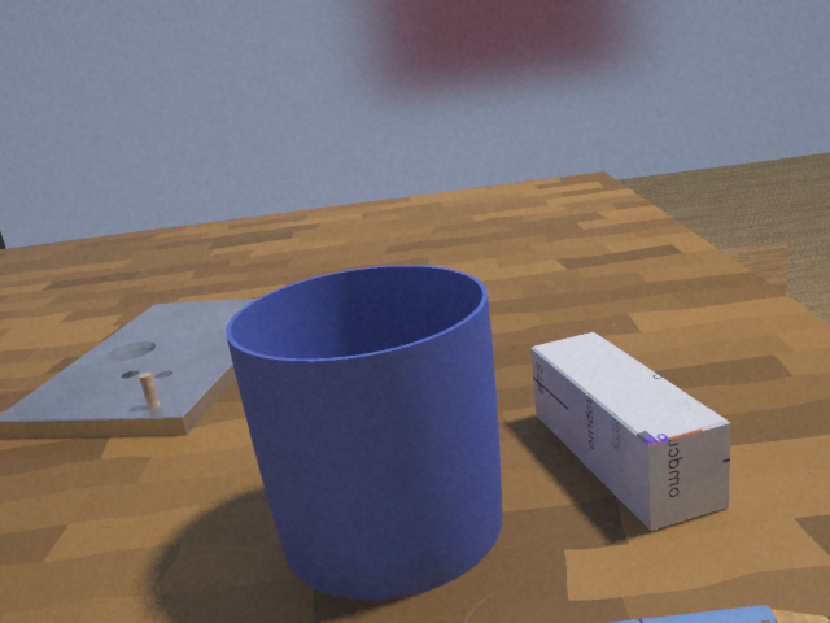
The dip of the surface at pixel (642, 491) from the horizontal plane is 90°.
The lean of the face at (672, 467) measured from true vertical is 0°.
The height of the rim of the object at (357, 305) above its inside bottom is 74 millimeters.
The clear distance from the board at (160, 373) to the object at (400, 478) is 84 millimeters.
